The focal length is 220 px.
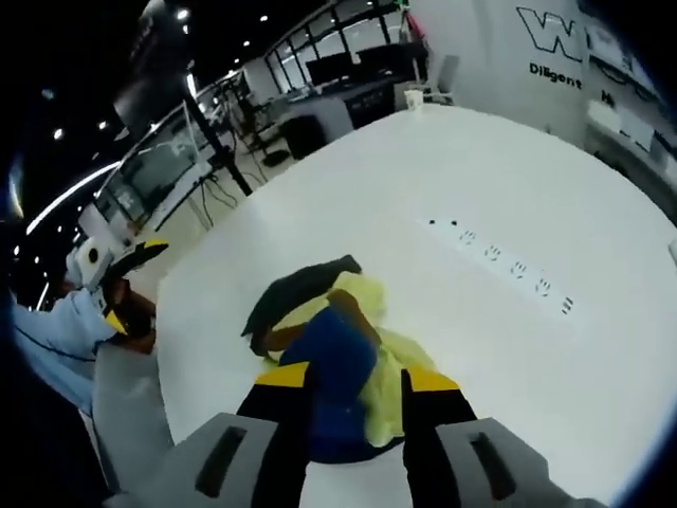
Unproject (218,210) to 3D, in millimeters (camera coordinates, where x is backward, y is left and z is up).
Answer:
(-2647, 1861, 768)

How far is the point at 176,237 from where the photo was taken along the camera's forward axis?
8.308 feet

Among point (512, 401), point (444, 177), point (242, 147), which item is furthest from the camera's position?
point (242, 147)

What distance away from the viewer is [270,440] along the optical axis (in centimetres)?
4.9

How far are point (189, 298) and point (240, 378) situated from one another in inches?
10.16

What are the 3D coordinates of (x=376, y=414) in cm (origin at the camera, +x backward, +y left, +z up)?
(-17.3, -2.2, -13.8)

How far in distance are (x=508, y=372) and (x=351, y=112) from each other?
7.113ft

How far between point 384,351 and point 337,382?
0.100 m

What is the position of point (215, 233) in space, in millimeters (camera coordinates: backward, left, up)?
(-518, 369, 86)

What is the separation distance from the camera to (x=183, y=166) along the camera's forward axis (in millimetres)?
4157

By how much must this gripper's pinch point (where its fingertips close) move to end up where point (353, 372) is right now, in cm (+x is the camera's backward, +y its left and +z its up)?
(0.7, 1.0, -0.7)

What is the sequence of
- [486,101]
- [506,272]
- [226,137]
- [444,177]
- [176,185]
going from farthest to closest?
[226,137]
[486,101]
[176,185]
[444,177]
[506,272]

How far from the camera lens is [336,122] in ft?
6.249

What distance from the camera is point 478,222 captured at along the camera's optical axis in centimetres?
28.7

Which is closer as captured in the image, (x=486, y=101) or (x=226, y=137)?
(x=486, y=101)

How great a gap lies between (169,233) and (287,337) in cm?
374.0

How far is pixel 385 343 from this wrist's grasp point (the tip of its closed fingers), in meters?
0.100

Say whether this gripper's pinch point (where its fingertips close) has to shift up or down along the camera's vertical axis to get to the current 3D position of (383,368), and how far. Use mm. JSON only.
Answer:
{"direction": "down", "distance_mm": 48}

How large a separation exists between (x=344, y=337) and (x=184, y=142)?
6.507 metres

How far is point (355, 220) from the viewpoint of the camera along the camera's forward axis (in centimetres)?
36.5

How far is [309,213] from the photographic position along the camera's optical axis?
420mm

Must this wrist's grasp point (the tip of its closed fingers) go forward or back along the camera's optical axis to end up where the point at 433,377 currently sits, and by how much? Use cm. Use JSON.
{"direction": "back", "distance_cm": 3.5}

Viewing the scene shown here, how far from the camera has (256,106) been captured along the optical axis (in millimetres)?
2206

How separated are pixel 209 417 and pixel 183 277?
1.229ft

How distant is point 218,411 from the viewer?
0.224m

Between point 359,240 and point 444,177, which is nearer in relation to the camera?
point 359,240

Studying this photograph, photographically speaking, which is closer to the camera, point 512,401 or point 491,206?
point 512,401
